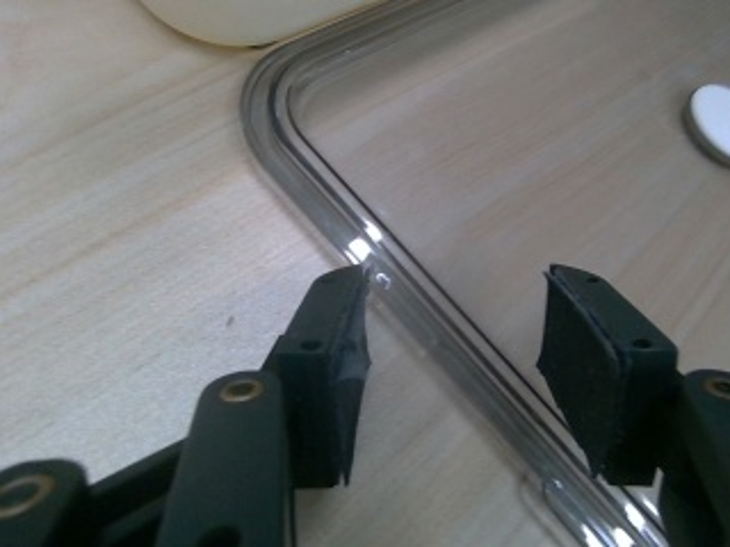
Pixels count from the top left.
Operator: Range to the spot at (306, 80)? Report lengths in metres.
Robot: 0.144m.
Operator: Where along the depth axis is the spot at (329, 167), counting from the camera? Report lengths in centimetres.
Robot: 13.4cm.
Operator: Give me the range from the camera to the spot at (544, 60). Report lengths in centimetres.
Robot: 17.0cm.
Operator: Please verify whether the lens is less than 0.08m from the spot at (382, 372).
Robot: No.
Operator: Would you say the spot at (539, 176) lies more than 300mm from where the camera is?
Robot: No.
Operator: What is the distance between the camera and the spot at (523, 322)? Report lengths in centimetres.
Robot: 12.7cm.
